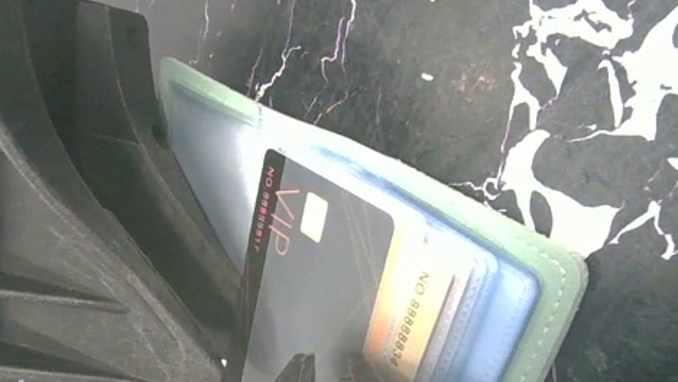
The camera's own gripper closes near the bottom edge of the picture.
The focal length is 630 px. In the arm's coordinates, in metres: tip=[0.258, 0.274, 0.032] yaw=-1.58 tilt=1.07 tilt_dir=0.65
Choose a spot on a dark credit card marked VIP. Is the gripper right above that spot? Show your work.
Dark credit card marked VIP: at (320, 265)
Spot straight below the gripper: (389, 351)
Gap right in the image ≈ -0.013 m
Gap up in the image ≈ 0.022 m
Image right, in the arm's axes = (cos(yaw), sin(yaw)) = (cos(-1.58), sin(-1.58)) = (-0.009, -1.000)
Image up, in the arm's axes = (-sin(yaw), cos(yaw)) = (1.000, -0.009)
Move = gap right * image right + gap up * image up = -0.013 * (-0.009, -1.000) + 0.022 * (1.000, -0.009) = (0.022, 0.013) m
Target = tip + move = (0.258, 0.274) + (0.022, 0.013) = (0.280, 0.287) m
Distance to move = sqrt(0.022^2 + 0.013^2) = 0.026 m
Lined up (within 0.02 m)? 0.026 >= 0.02, so no
